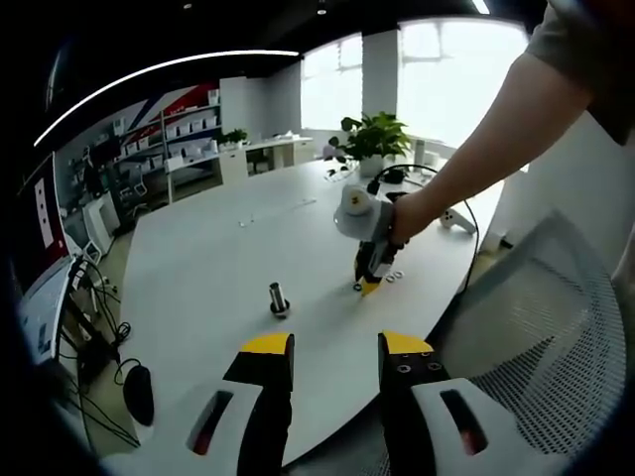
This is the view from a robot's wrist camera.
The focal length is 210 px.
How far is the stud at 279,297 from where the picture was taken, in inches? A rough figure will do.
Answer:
Roughly 13 in from the viewpoint.
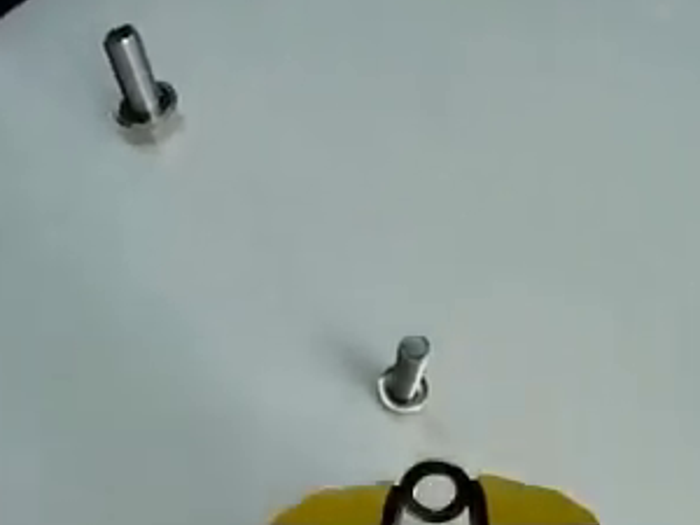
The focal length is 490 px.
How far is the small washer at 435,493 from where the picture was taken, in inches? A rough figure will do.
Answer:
Roughly 7 in from the viewpoint.
